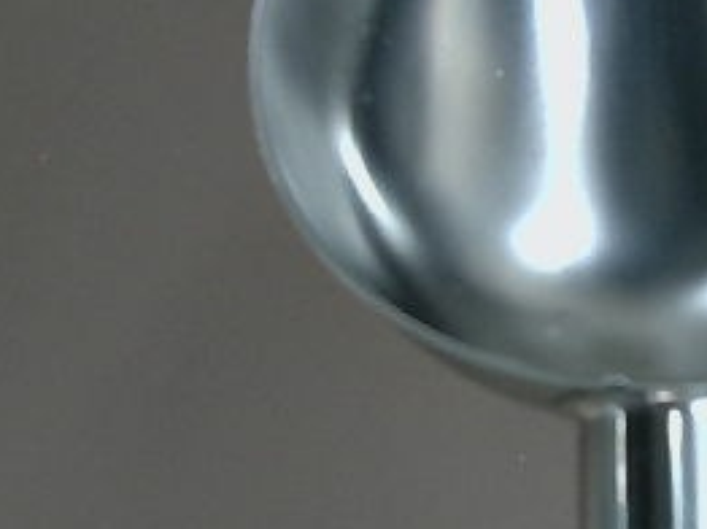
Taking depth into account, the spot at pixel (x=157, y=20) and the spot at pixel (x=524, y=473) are 15.1 cm apart.
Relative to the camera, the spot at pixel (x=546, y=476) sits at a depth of 29.1 cm.
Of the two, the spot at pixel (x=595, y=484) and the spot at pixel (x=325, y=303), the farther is the spot at pixel (x=325, y=303).
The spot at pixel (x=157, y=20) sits 33.5 cm from the camera.
